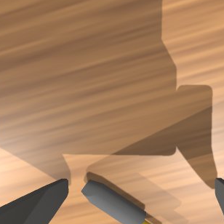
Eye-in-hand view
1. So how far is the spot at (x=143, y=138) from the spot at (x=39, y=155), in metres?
0.059
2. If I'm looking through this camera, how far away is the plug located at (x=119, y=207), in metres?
0.085
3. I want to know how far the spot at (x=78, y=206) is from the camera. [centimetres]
10.3
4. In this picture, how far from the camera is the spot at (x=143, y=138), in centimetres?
8.6
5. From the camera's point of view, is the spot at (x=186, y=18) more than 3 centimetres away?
yes
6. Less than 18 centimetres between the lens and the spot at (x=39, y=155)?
yes
